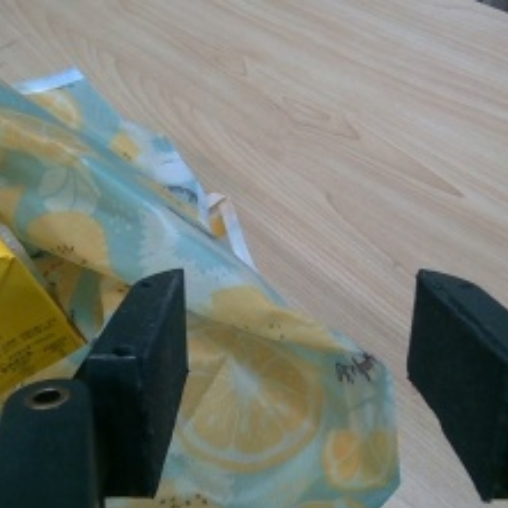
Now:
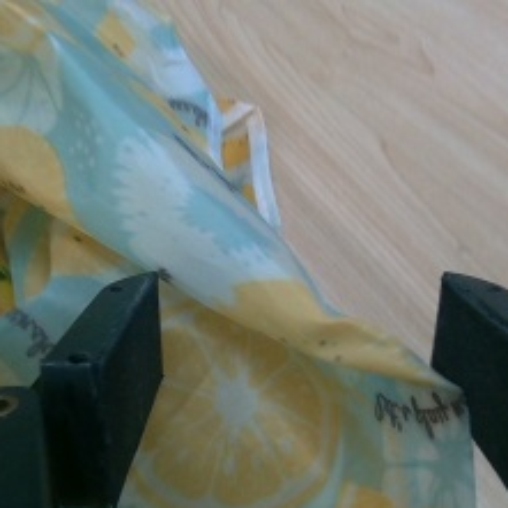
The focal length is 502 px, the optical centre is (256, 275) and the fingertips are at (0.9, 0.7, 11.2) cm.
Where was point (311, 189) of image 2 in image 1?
[279, 236]
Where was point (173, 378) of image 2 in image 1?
[199, 369]
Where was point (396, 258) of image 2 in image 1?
[348, 277]
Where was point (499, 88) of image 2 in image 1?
[409, 143]
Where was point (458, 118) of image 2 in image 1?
[381, 169]
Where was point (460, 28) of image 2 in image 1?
[375, 103]
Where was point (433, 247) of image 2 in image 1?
[375, 265]
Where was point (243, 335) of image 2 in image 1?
[233, 335]
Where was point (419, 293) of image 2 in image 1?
[369, 300]
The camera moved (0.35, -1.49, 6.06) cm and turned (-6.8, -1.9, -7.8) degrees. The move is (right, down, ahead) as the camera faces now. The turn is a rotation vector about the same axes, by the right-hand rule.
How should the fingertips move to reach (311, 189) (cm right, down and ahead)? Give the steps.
Same point in image 1: (279, 236)
Lens distortion: small
Corrected for the turn = (279, 236) rotated by (6.8, 1.9, 7.8) degrees = (305, 180)
Disparity in y = 180 - 189 = -9 px, too small to triangulate
Depth by eye ≈ 20.2 cm
Right of the camera = (x - centre x) · depth / focal length = (311 - 256) · 20.2 / 502 = 2.2 cm
Down from the camera = (y - centre y) · depth / focal length = (189 - 275) · 20.2 / 502 = -3.5 cm
From the fingertips = (right, down, depth) - fingertips = (2.2, -3.5, 20.2) - (0.9, 0.7, 11.2) = (1.3, -4.2, 9.0) cm
Between the fingers? no
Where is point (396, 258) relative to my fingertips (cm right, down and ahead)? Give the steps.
Same point in image 1: (348, 277)
Lens distortion: small
Corrected for the turn = (348, 277) rotated by (6.8, 1.9, 7.8) degrees = (369, 231)
Disparity in x = 369 - 396 = -27 px
Pixels from centre = 369 - 256 = 113 px
Depth = (focal length · move right - pixels from centre · move ahead) / disparity = (502 · 0.35 - 113 · 6.06) / (-27) = (175.7 - 684.78) / (-27) = -509.08 / (-27) = 18.9 cm
Right of the camera = (x - centre x) · depth / focal length = (396 - 256) · 18.9 / 502 = 5.3 cm
Down from the camera = (y - centre y) · depth / focal length = (258 - 275) · 18.9 / 502 = -0.6 cm
From the fingertips = (right, down, depth) - fingertips = (5.3, -0.6, 18.9) - (0.9, 0.7, 11.2) = (4.4, -1.3, 7.7) cm
Between the fingers? no
